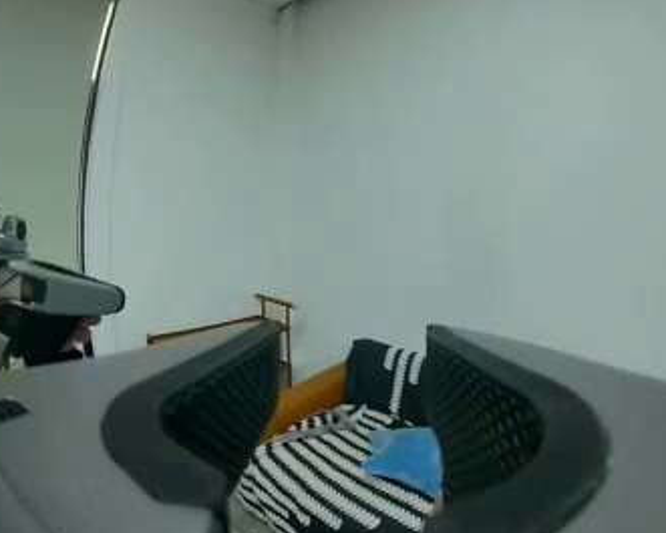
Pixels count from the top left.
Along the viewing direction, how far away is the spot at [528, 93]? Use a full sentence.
The spot at [528, 93] sits 88.3 centimeters from the camera.

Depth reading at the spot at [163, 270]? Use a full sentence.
From where the picture was taken, the spot at [163, 270] is about 145.4 centimeters away.

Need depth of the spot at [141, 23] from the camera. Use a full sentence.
The depth of the spot at [141, 23] is 110.8 centimeters.

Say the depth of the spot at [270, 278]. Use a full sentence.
The depth of the spot at [270, 278] is 193.3 centimeters.

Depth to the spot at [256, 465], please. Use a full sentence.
The spot at [256, 465] appears at a camera distance of 109.8 centimeters.

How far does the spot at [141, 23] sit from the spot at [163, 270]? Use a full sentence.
Measured in 3D, the distance from the spot at [163, 270] to the spot at [141, 23] is 129.0 centimeters.

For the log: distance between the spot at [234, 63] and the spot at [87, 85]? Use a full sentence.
distance from the spot at [234, 63] to the spot at [87, 85] is roughly 84.4 centimeters

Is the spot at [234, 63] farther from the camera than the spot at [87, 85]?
Yep.

